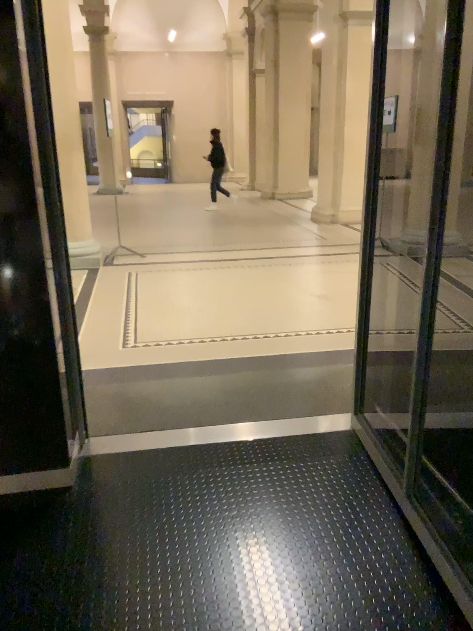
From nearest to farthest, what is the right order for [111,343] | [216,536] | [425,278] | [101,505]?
[425,278]
[216,536]
[101,505]
[111,343]

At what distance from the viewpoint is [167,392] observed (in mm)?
3176

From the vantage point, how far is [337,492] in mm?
2268

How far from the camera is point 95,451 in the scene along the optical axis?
8.35 feet

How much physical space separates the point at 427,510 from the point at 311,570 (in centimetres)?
50

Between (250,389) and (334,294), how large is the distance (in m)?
2.00

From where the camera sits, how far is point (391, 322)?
4.24 m

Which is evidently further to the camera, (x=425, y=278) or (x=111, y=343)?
(x=111, y=343)

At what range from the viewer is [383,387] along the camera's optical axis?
305cm

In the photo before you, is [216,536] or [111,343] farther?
[111,343]

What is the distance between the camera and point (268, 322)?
4.29 m

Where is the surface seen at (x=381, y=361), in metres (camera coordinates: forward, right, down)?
(3.45, 0.91, 0.29)

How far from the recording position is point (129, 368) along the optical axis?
3.49 m

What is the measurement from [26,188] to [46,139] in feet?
1.17

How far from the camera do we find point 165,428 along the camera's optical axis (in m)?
2.76

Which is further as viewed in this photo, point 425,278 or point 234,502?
point 234,502

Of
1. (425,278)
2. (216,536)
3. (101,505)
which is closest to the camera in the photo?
(425,278)

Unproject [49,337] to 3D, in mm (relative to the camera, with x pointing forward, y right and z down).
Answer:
(2079, -708, 86)

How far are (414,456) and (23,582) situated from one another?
151 centimetres

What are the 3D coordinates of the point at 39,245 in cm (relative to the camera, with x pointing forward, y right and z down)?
(202, -73, -26)

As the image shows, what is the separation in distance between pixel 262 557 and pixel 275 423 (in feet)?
3.02

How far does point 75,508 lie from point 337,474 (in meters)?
1.10

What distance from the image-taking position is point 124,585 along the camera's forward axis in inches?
72.4
